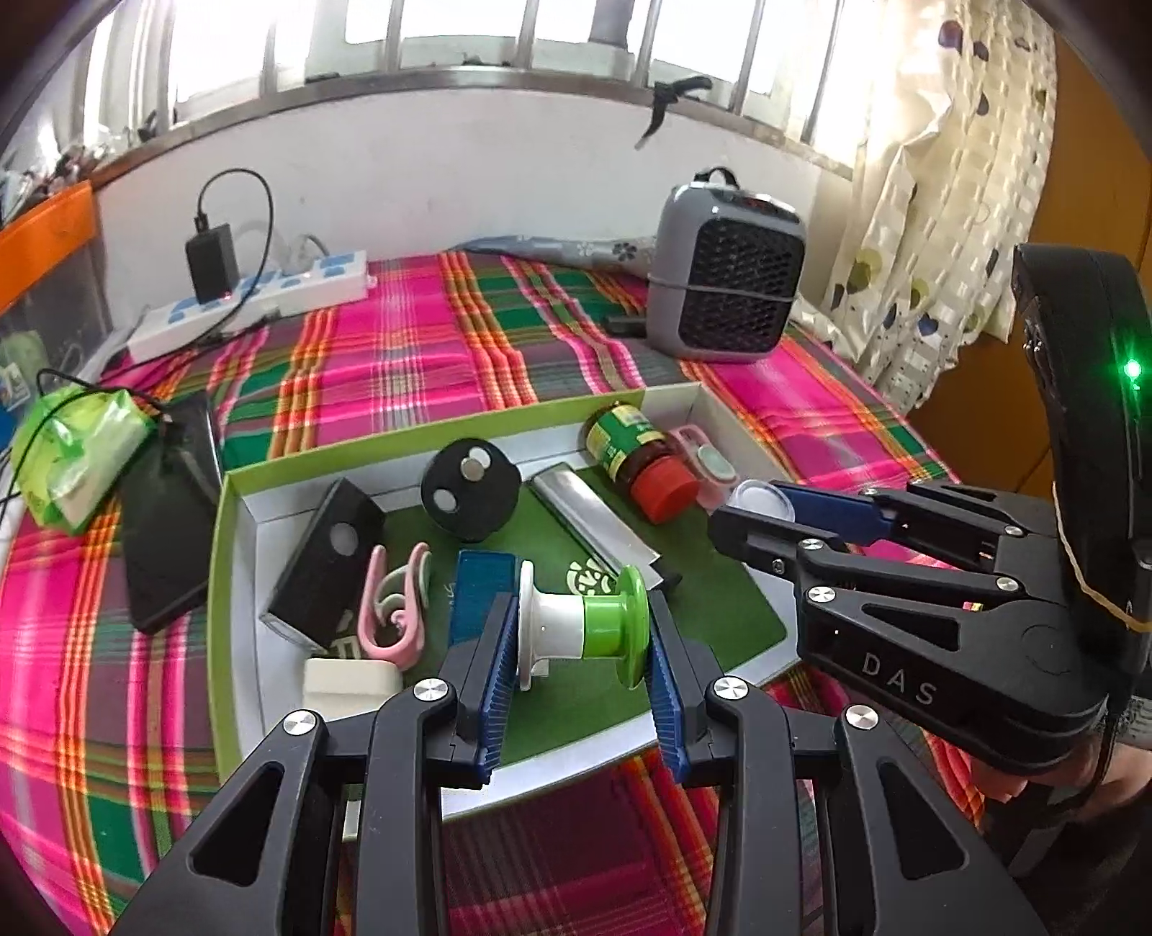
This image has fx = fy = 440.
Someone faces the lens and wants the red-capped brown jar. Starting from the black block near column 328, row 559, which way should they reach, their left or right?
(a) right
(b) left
b

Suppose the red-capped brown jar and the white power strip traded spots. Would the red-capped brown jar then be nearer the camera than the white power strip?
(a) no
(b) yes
a

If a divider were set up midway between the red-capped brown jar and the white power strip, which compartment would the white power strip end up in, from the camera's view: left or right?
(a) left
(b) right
a

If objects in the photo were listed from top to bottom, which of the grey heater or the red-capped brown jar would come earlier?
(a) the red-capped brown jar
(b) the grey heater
b

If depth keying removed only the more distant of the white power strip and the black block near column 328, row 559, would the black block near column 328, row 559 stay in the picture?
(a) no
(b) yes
b

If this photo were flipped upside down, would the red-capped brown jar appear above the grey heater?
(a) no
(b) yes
b

